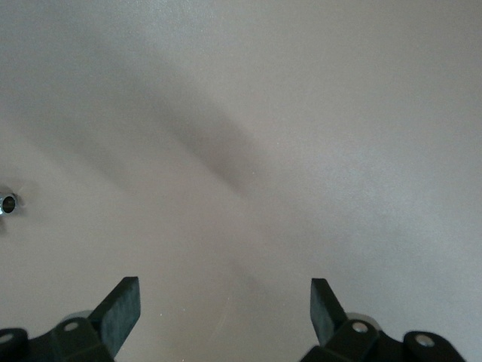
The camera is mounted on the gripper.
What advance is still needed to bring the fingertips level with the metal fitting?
8.4 cm.
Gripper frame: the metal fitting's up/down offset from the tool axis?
Up: 4.0 cm.
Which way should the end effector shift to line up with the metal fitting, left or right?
Left.
